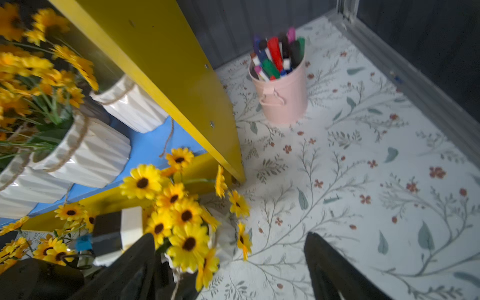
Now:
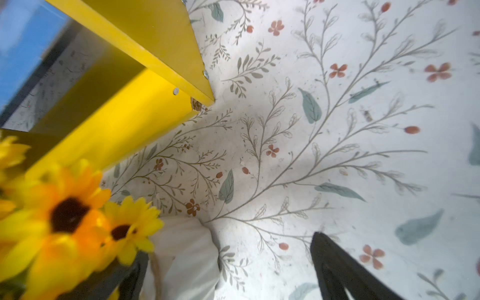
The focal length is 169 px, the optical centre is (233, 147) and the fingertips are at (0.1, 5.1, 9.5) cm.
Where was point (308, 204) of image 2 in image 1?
[297, 260]
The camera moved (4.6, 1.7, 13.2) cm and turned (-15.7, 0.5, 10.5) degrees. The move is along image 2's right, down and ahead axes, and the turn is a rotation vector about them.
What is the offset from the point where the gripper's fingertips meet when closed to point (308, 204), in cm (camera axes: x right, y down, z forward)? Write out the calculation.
In image 1: (297, 260)
Lens distortion: small, but non-square pixels can throw off triangulation
Estimated depth ≈ 14.7 cm
Right of the camera ≈ 6.5 cm
Down from the camera ≈ 4.6 cm
Offset = (right, down, depth) − fingertips = (6.5, 4.6, 14.7) − (0.1, 5.1, 9.5) = (6.4, -0.5, 5.2) cm
Would closing now pinch that exact spot? no
